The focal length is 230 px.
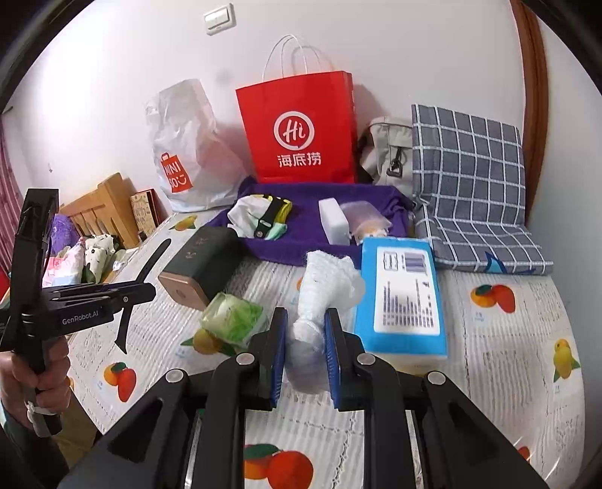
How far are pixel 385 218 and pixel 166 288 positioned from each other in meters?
0.374

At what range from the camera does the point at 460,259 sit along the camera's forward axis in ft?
0.916

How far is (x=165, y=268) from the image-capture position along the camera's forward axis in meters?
0.295

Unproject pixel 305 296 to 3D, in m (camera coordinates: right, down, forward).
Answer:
(0.000, 0.022, 0.125)

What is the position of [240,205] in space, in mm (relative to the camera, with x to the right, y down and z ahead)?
(-118, -92, 401)

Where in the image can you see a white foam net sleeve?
[320, 286]

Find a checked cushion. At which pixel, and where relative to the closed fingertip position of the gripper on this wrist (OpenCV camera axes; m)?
(467,181), offset (0.294, -0.173, 0.205)

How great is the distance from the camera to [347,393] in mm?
63

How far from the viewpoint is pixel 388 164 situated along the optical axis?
43.0cm

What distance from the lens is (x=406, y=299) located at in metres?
0.210

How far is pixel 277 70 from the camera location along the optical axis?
43.3 centimetres

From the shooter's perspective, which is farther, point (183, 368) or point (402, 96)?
point (402, 96)

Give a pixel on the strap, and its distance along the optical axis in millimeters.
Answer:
[139,278], 198 millimeters

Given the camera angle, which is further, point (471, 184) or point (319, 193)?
point (319, 193)

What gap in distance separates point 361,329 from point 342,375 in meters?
0.137

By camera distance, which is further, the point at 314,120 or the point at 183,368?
the point at 314,120

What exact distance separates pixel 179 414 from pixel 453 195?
45.7 centimetres

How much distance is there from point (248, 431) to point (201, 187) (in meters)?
0.483

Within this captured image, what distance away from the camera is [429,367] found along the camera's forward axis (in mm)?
184

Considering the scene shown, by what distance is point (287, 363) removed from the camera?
102mm
